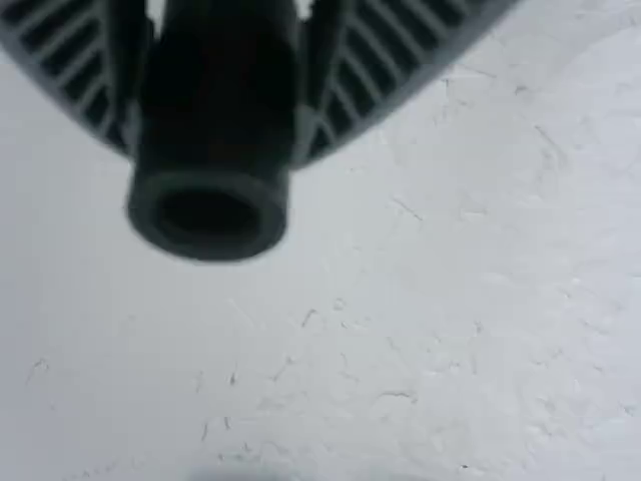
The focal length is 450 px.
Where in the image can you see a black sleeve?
(211,195)

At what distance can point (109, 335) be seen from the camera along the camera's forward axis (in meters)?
0.270

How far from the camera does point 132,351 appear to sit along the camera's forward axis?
0.268 m
